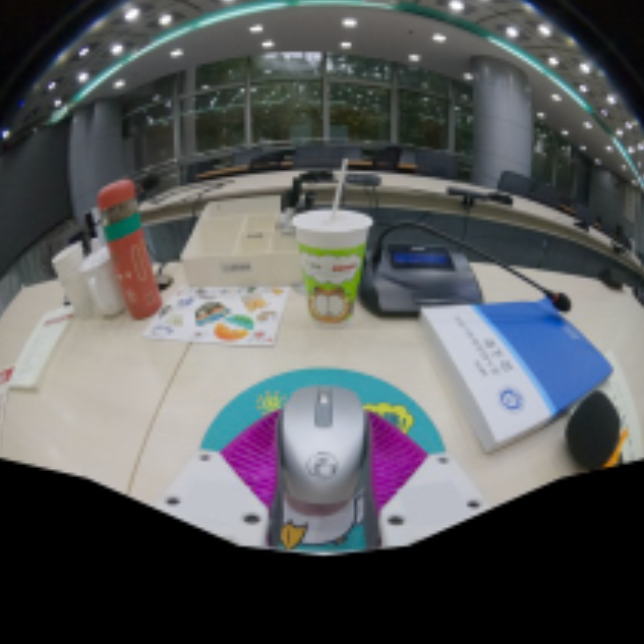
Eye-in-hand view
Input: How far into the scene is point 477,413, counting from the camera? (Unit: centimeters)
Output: 21.2 centimeters, roughly.
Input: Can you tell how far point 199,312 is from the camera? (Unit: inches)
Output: 14.9 inches or so.
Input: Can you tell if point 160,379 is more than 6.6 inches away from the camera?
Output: Yes
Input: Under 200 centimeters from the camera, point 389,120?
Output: No
